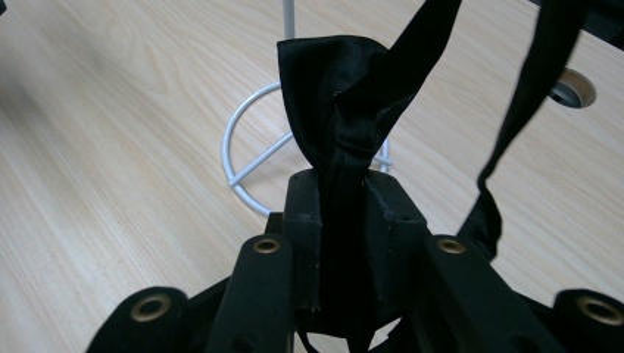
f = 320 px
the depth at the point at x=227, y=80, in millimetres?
about 295 millimetres

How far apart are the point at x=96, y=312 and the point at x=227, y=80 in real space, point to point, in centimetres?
about 20.9 centimetres

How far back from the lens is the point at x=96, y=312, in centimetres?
about 21.1 centimetres

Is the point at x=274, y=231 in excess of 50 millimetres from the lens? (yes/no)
yes

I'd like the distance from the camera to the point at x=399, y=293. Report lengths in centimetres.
about 7.8 centimetres

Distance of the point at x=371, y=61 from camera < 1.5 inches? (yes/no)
no

